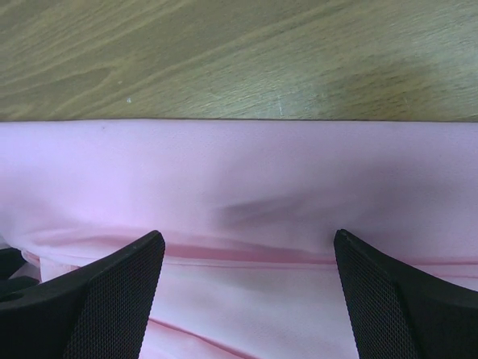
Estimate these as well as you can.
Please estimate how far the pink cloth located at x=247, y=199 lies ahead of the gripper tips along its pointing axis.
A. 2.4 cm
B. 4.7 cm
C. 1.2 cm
A
